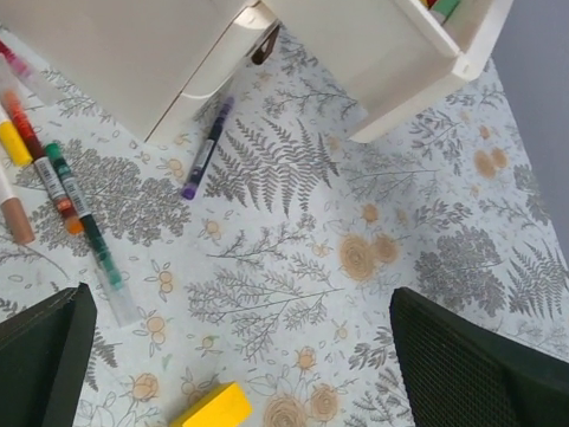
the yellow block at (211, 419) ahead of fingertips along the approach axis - 1.5 in
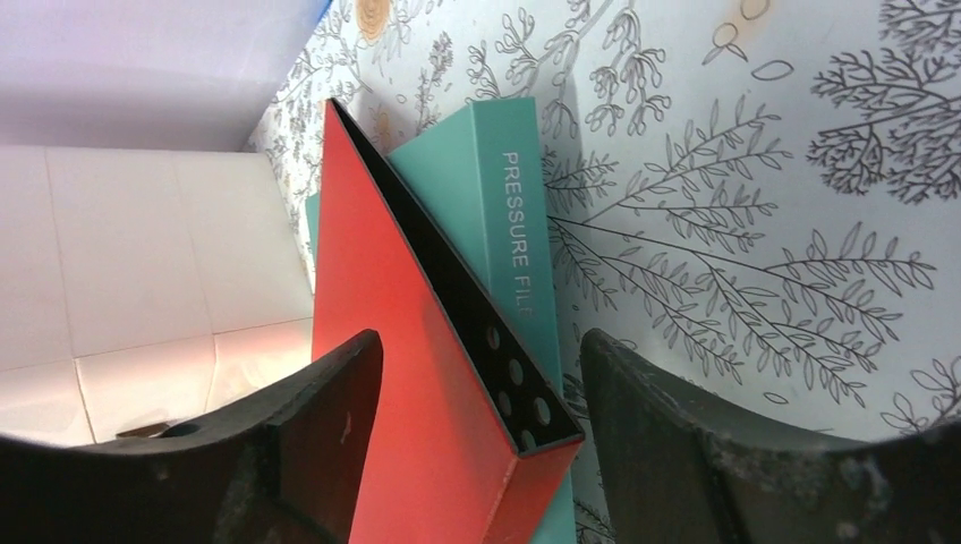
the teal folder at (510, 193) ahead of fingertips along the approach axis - 1.6 in
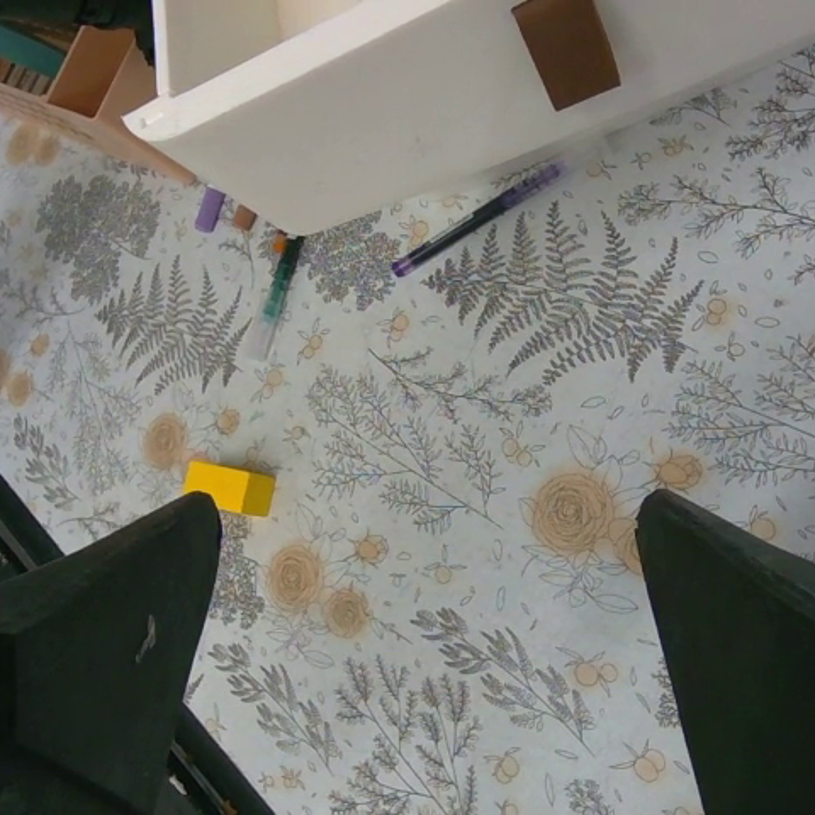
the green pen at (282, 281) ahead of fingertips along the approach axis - 11.6 in
